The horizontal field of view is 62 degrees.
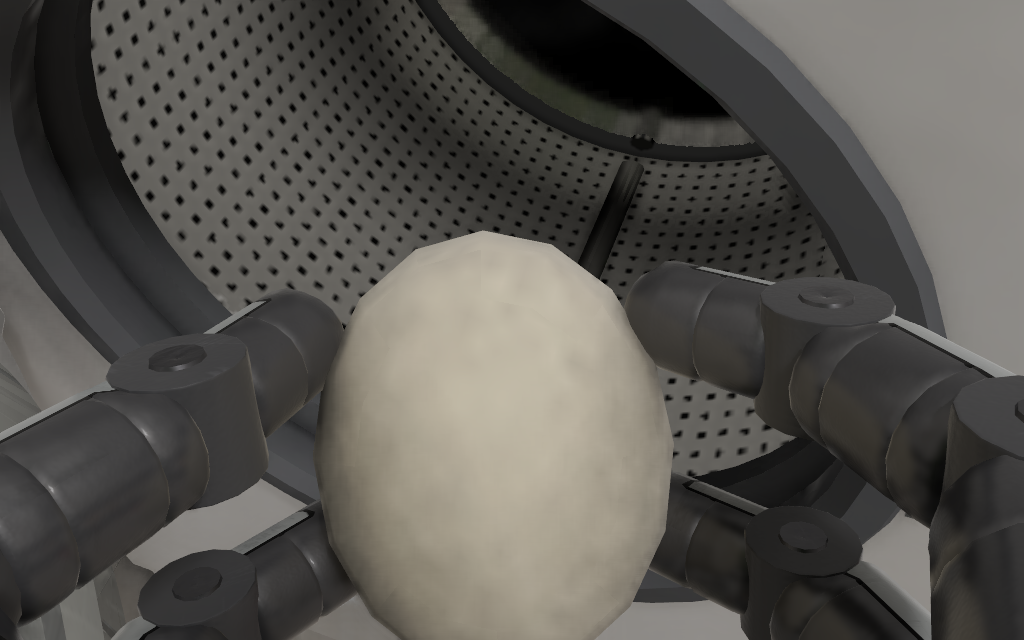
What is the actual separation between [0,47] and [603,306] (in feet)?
0.790

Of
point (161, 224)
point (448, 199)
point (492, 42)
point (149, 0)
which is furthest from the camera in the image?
point (492, 42)

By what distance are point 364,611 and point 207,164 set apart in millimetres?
298

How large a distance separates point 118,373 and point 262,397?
17 mm

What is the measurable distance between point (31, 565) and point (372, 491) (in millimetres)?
37

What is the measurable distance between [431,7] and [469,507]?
2.082ft

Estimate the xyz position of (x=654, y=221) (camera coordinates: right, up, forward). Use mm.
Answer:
(109, 75, 652)

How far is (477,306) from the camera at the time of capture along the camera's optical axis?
10.6 centimetres

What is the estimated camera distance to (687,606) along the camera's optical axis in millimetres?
382

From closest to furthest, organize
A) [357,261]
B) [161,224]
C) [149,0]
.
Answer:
[149,0]
[161,224]
[357,261]

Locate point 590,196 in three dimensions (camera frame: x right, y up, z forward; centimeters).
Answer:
(6.2, 9.8, 67.6)

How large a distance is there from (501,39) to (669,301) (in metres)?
0.594

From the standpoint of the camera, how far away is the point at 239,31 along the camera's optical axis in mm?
514

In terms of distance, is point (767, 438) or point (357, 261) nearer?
point (767, 438)

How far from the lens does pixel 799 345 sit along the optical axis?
0.103 metres

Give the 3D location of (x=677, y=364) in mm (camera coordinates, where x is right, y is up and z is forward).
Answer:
(23, -6, 118)

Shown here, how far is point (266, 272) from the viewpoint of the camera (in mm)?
524

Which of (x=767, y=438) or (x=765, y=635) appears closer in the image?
(x=765, y=635)

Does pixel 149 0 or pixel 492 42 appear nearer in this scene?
pixel 149 0

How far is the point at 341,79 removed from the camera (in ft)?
1.958

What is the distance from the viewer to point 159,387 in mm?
95

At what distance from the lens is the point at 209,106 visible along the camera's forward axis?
49.9 centimetres

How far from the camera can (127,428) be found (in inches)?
3.54
